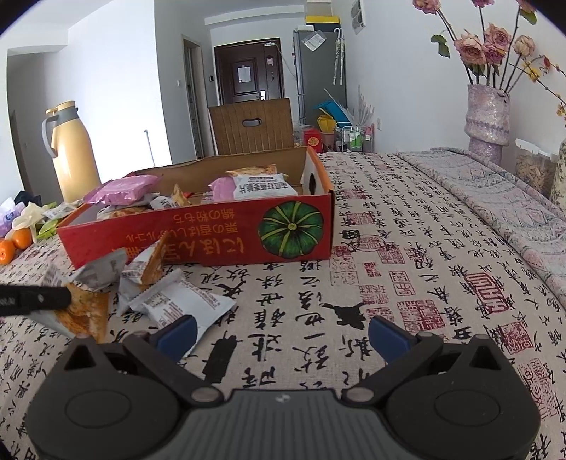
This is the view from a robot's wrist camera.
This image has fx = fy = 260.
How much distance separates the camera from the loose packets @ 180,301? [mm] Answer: Roughly 196 millimetres
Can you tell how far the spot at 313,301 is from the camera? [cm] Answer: Roughly 21.2 centimetres
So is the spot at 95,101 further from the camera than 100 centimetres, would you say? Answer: Yes
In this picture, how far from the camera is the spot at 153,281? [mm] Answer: Roughly 209 millimetres
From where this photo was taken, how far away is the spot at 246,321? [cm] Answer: Roughly 20.0 centimetres
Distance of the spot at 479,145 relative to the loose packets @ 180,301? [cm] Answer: Roughly 73.0 centimetres
